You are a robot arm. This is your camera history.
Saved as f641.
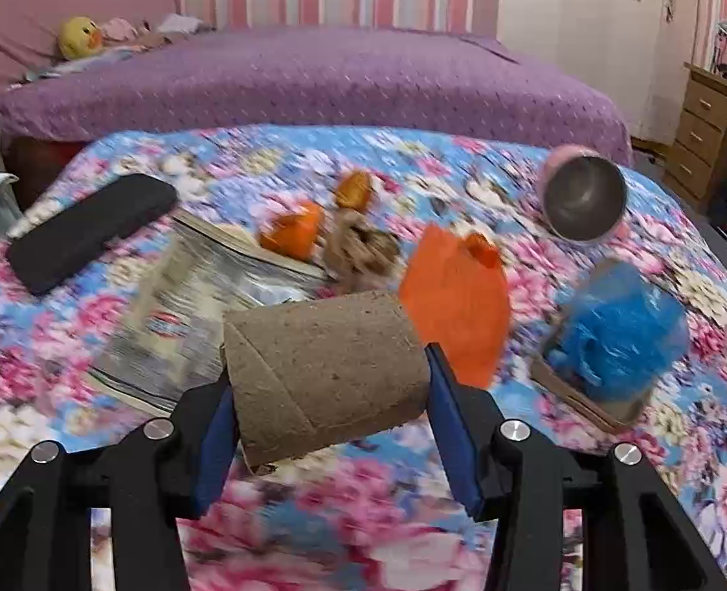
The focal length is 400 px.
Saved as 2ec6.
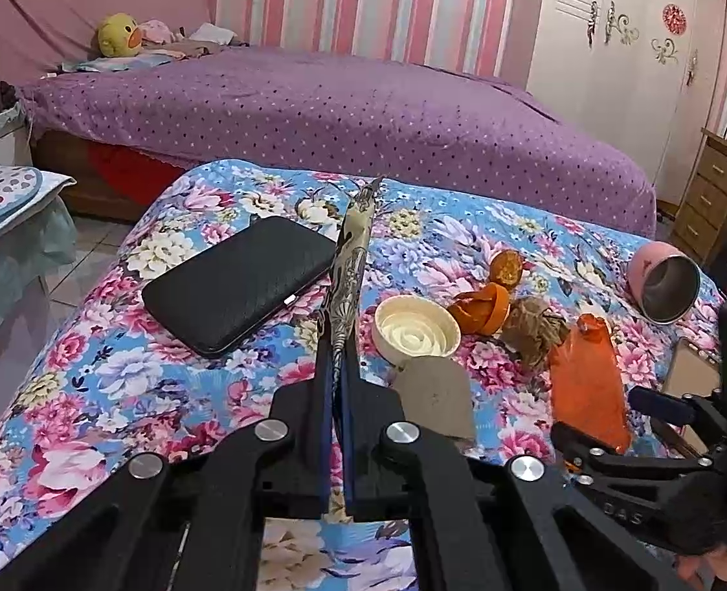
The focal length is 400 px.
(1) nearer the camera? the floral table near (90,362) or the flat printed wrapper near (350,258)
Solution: That would be the flat printed wrapper.
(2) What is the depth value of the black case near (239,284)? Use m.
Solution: The black case near (239,284) sits about 0.274 m away.
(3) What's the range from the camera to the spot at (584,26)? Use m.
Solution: Roughly 1.711 m from the viewpoint.
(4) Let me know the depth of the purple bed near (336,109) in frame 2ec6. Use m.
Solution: Depth: 0.916 m.
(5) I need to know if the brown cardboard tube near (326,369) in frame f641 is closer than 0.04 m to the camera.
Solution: No
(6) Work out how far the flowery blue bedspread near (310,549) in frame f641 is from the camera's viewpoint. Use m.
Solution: Roughly 0.133 m from the viewpoint.
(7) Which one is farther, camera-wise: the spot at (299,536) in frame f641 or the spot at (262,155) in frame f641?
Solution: It's the spot at (262,155) in frame f641.
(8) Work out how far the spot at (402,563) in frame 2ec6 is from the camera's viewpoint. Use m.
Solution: It's 0.159 m away.
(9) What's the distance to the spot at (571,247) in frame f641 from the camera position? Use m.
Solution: Around 0.293 m.
